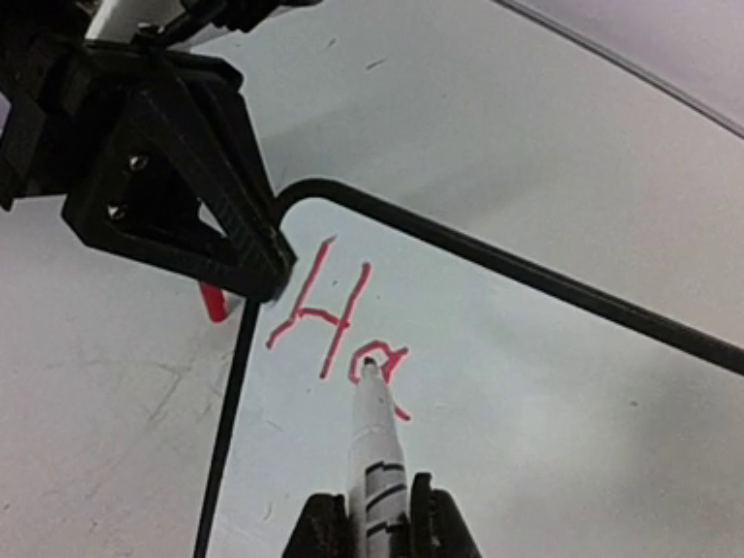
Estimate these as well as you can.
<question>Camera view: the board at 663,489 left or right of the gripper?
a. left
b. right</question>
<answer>b</answer>
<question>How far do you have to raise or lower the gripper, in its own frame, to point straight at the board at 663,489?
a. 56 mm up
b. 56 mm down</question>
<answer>b</answer>
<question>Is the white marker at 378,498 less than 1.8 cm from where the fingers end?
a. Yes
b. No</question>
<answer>a</answer>
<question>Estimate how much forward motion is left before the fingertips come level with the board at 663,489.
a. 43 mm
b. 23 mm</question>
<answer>a</answer>
